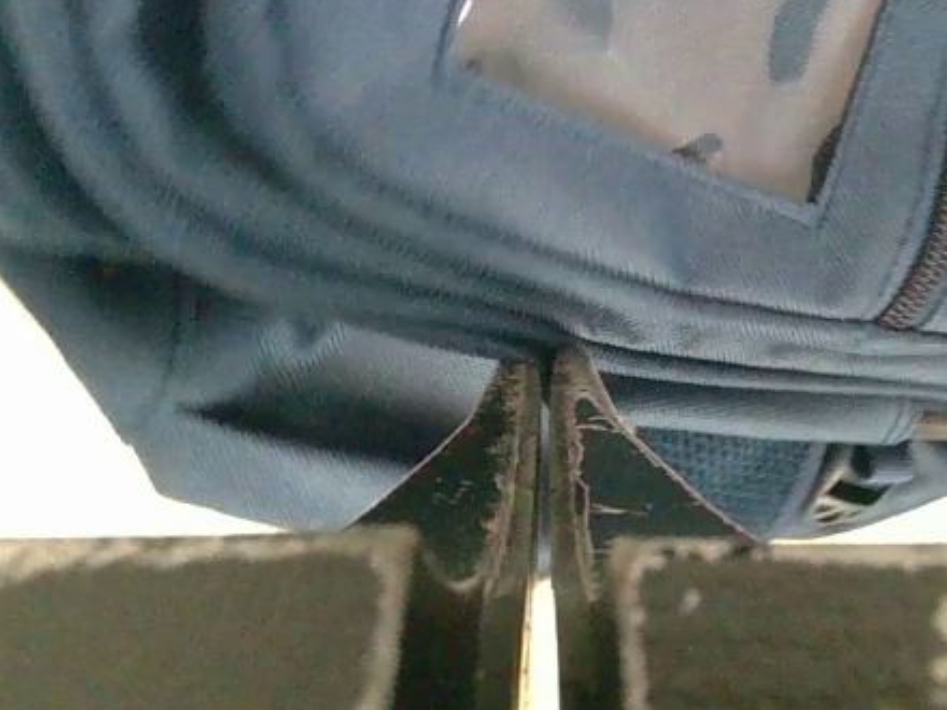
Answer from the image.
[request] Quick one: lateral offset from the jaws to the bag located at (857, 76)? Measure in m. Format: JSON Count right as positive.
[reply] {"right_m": 0.056}
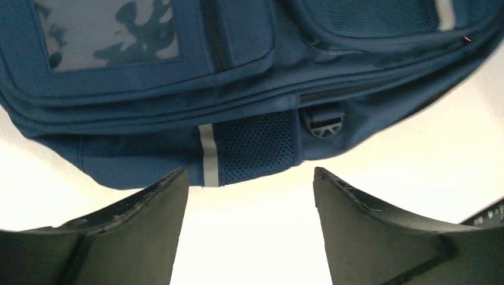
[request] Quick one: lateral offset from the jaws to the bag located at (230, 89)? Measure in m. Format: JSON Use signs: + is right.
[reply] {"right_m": -0.013}
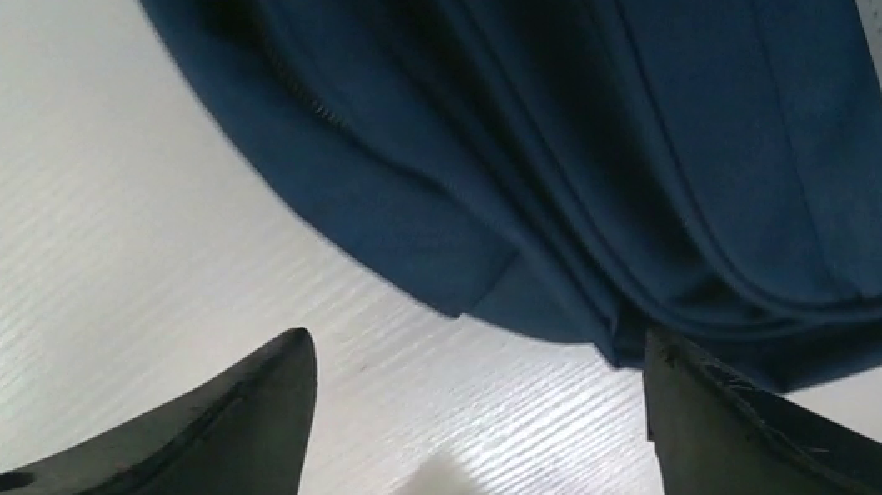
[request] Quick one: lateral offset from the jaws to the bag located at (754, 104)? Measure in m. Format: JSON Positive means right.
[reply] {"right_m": 0.061}
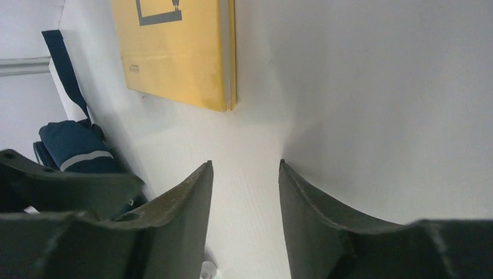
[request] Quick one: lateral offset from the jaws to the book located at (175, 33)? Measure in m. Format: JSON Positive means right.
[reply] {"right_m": -0.048}
